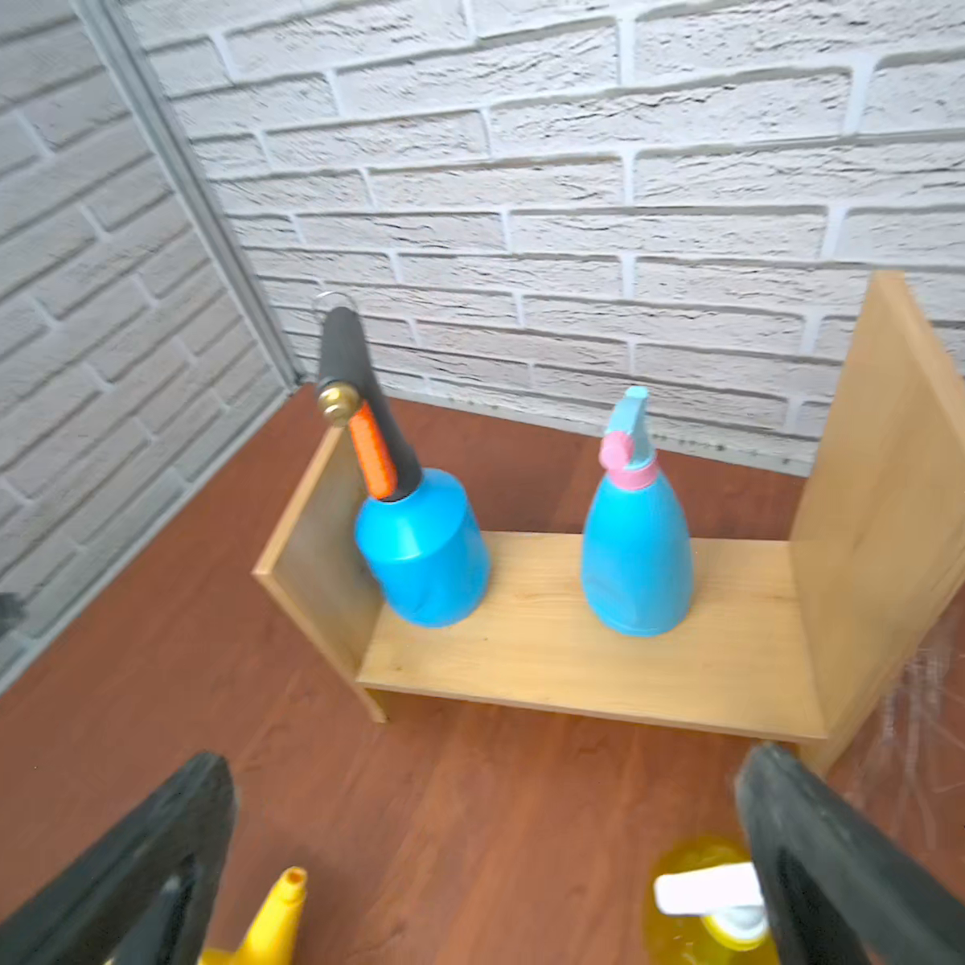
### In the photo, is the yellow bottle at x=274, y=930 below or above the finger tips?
below

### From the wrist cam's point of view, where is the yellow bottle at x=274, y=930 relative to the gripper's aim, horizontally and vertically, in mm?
left 136 millimetres / down 298 millimetres

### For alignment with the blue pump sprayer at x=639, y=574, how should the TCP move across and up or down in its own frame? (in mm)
right 102 millimetres / down 143 millimetres

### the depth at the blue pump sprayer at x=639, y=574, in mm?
about 385 millimetres

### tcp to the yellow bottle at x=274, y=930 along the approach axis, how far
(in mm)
about 119 millimetres

